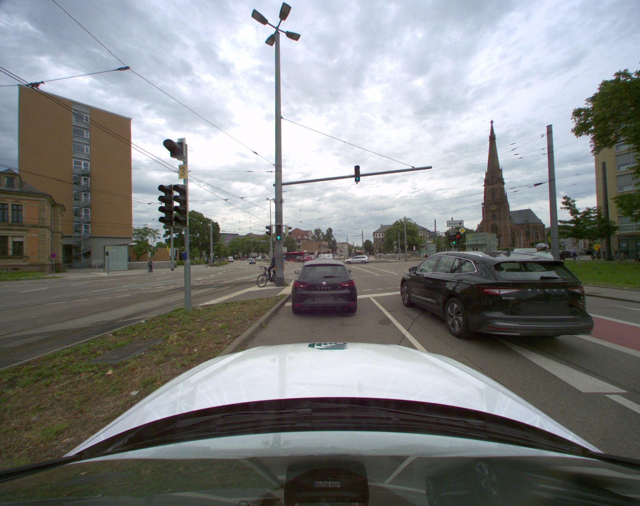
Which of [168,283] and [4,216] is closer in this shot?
[168,283]

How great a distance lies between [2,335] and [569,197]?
105 ft

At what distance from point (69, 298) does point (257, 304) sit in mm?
10295

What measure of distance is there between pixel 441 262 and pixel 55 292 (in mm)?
19218

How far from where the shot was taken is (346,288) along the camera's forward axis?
586 centimetres

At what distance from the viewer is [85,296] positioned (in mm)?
11645

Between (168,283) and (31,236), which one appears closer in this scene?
(168,283)

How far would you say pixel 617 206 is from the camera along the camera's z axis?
89.1ft

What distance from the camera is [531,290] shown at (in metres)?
3.48

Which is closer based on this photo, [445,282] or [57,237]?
[445,282]

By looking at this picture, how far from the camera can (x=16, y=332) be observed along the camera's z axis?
5550 millimetres

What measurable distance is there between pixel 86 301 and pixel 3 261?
37137 mm

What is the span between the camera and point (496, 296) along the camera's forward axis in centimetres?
366

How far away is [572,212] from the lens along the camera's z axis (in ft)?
65.0

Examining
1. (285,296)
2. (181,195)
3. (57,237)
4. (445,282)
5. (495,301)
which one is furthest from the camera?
(57,237)

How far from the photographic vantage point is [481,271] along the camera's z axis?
407 centimetres

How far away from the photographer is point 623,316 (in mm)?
5675

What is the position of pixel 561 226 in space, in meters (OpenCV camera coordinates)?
(19.84, -2.05, 20.06)

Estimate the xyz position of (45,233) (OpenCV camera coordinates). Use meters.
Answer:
(-38.37, -2.48, 32.93)

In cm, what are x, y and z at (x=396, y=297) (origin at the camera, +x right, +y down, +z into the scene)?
(263, 166, 871)

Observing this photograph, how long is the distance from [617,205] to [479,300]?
38482 mm

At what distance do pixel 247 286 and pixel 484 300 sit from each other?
11818mm

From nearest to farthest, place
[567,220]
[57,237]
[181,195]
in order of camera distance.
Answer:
[181,195], [567,220], [57,237]
